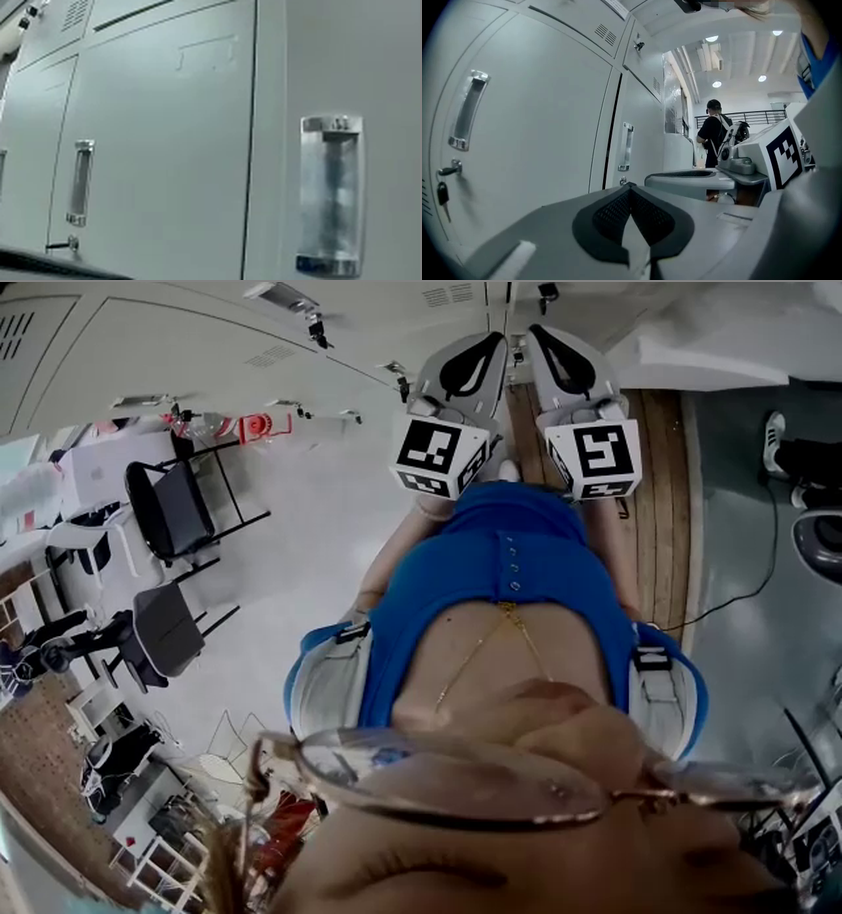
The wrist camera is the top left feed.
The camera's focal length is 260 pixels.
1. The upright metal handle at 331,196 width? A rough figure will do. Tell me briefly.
In reality, the upright metal handle at 331,196 is 5 centimetres wide.
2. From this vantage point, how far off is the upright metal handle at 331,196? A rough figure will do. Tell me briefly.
Looking through the camera, the upright metal handle at 331,196 is about 18 centimetres away.
